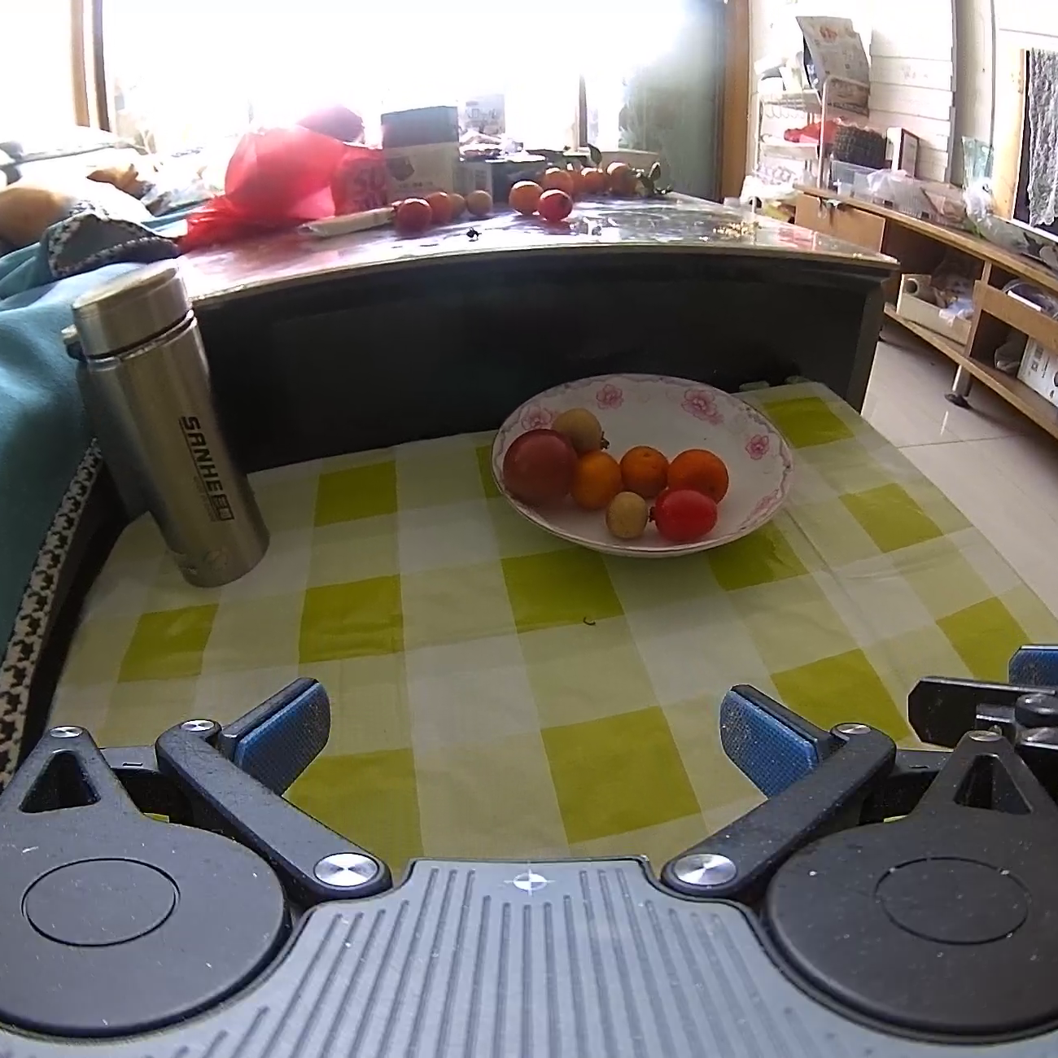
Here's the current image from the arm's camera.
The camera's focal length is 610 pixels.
> Looking at this photo, what's the depth of the dark red apple? Use inches.
12.8
> I'd like to know the width of the red tomato. Use inches.
1.4
> Estimate depth: the red tomato. Use inches.
12.6
> Next, the distance between the red tomato @ (684, 513) and the steel flask @ (165, 422). Use inches.
11.0
> Please report the distance between the lens and the white flowered plate. Use inches.
15.4
> Checking: how far is the steel flask from my camera right now? Use inches.
10.5
> Can you measure the white flowered plate @ (734, 422) to the dark red apple @ (540, 466)? Use inches.
6.0
